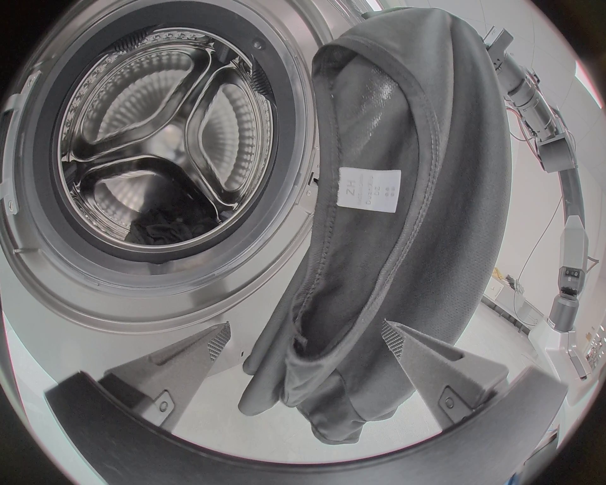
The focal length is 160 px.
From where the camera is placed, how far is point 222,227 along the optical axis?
246mm

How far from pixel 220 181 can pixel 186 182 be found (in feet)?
0.309

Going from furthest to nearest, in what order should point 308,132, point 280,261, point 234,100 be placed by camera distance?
point 234,100 > point 280,261 > point 308,132

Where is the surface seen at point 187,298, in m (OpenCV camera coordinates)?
(-0.146, 0.072, 0.175)

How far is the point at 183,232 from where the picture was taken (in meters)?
0.287

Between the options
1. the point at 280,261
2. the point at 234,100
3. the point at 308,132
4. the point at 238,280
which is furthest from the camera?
the point at 234,100

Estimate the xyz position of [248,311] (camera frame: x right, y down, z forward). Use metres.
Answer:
(-0.093, 0.120, 0.262)

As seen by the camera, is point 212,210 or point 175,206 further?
point 212,210

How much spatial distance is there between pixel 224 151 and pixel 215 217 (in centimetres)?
18.7

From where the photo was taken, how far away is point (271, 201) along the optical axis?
212 millimetres

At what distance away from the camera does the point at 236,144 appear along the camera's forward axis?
40.3cm

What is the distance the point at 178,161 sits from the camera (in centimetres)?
30.3

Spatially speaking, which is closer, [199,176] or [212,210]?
[199,176]

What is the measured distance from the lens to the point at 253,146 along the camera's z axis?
1.414 ft

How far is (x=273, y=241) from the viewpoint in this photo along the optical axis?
0.236 m

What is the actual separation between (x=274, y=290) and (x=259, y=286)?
40 millimetres

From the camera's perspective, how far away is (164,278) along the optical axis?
0.490ft

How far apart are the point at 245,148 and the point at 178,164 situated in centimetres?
19.4

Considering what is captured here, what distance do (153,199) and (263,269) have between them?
0.347m

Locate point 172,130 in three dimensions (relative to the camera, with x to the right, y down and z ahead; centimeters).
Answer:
(-28.4, -24.2, 25.4)

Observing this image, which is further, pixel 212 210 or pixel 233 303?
pixel 212 210

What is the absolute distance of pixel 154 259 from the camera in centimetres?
17.7

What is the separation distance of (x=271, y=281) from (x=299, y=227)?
0.101 meters
